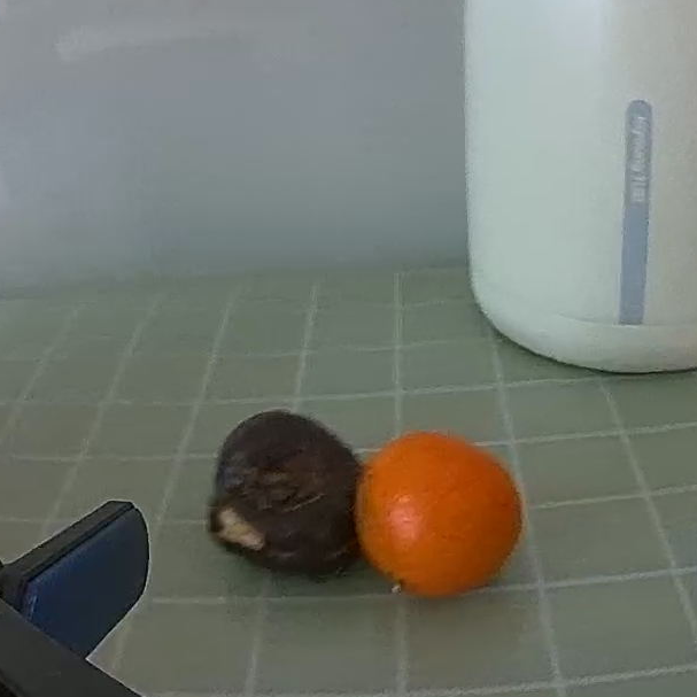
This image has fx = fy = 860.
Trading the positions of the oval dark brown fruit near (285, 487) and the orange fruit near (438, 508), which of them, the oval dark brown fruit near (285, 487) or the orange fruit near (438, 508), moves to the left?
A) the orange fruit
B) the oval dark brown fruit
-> A
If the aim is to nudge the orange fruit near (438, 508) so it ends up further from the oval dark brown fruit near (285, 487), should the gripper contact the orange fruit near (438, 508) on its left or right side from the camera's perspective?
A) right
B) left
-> B
